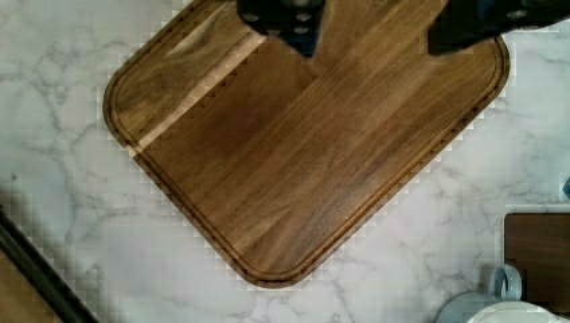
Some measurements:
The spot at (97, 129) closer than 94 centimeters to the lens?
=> Yes.
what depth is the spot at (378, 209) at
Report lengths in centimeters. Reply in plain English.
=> The depth is 45 centimeters.
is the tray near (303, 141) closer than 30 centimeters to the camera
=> No.
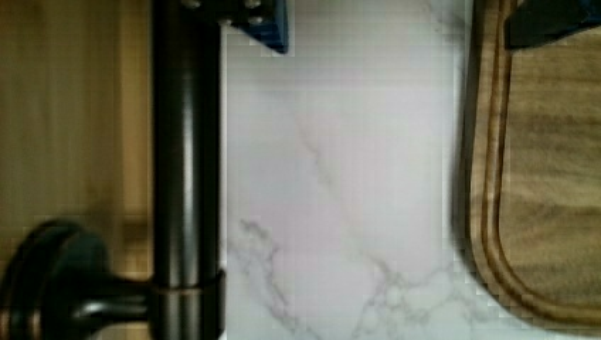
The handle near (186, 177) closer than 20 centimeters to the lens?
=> Yes.
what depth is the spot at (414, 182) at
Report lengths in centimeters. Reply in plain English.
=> The depth is 22 centimeters.
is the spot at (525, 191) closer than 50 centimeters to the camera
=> Yes.
